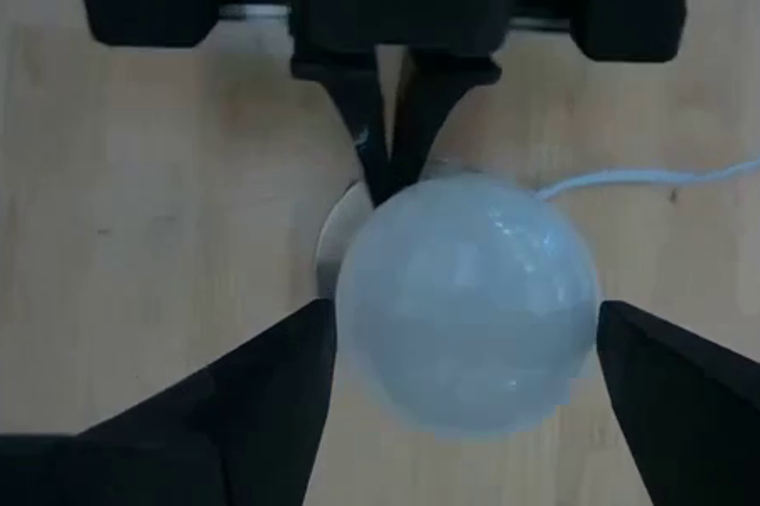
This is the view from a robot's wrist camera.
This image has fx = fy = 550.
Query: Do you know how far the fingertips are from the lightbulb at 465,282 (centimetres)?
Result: 1.0 cm.
